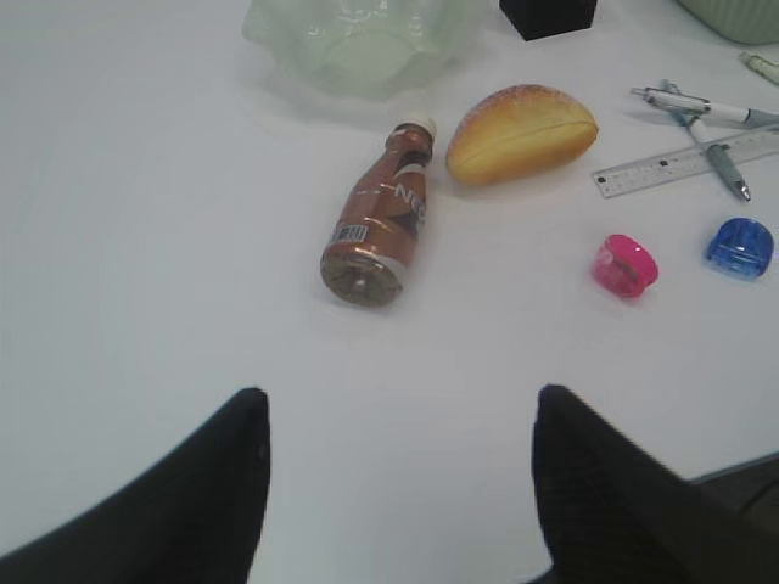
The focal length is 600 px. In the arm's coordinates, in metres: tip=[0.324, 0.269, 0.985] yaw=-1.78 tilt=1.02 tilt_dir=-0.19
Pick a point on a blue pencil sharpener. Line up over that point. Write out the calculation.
Blue pencil sharpener: at (739, 250)
Where the gripper would land: below the picture
Gap right in the picture: about 0.228 m
Gap up in the picture: about 0.216 m
Picture right, in the arm's axes = (cos(yaw), sin(yaw)) = (cos(-1.78), sin(-1.78)) = (-0.208, -0.978)
Picture up, in the arm's axes = (-sin(yaw), cos(yaw)) = (0.978, -0.208)
Move = gap right * picture right + gap up * picture up = 0.228 * (-0.208, -0.978) + 0.216 * (0.978, -0.208) = (0.164, -0.268) m
Target = tip + move = (0.324, 0.269) + (0.164, -0.268) = (0.488, 0.001) m
Distance to move = sqrt(0.164^2 + (-0.268)^2) = 0.314 m
Lined up already (within 0.02 m)? 0.314 >= 0.02, so no
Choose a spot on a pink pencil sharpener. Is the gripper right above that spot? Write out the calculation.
Pink pencil sharpener: at (626, 270)
Where the gripper would land: below the picture
Gap right in the picture: about 0.144 m
Gap up in the picture: about 0.192 m
Picture right, in the arm's axes = (cos(yaw), sin(yaw)) = (cos(-1.78), sin(-1.78)) = (-0.208, -0.978)
Picture up, in the arm's axes = (-sin(yaw), cos(yaw)) = (0.978, -0.208)
Move = gap right * picture right + gap up * picture up = 0.144 * (-0.208, -0.978) + 0.192 * (0.978, -0.208) = (0.158, -0.181) m
Target = tip + move = (0.324, 0.269) + (0.158, -0.181) = (0.482, 0.088) m
Distance to move = sqrt(0.158^2 + (-0.181)^2) = 0.240 m
Lined up (within 0.02 m)? 0.240 >= 0.02, so no
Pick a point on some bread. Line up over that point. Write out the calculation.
Bread: at (526, 130)
Where the gripper would land: below the picture
Gap right in the picture: about 0.089 m
Gap up in the picture: about 0.301 m
Picture right, in the arm's axes = (cos(yaw), sin(yaw)) = (cos(-1.78), sin(-1.78)) = (-0.208, -0.978)
Picture up, in the arm's axes = (-sin(yaw), cos(yaw)) = (0.978, -0.208)
Move = gap right * picture right + gap up * picture up = 0.089 * (-0.208, -0.978) + 0.301 * (0.978, -0.208) = (0.276, -0.150) m
Target = tip + move = (0.324, 0.269) + (0.276, -0.150) = (0.600, 0.119) m
Distance to move = sqrt(0.276^2 + (-0.150)^2) = 0.314 m
Lined up already (within 0.02 m)? 0.314 >= 0.02, so no
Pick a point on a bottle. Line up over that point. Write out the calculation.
Bottle: at (369, 252)
Where the gripper would land: below the picture
Gap right in the picture: about -0.021 m
Gap up in the picture: about 0.187 m
Picture right, in the arm's axes = (cos(yaw), sin(yaw)) = (cos(-1.78), sin(-1.78)) = (-0.208, -0.978)
Picture up, in the arm's axes = (-sin(yaw), cos(yaw)) = (0.978, -0.208)
Move = gap right * picture right + gap up * picture up = -0.021 * (-0.208, -0.978) + 0.187 * (0.978, -0.208) = (0.187, -0.018) m
Target = tip + move = (0.324, 0.269) + (0.187, -0.018) = (0.511, 0.251) m
Distance to move = sqrt(0.187^2 + (-0.018)^2) = 0.188 m
Lined up already (within 0.02 m)? 0.188 >= 0.02, so no
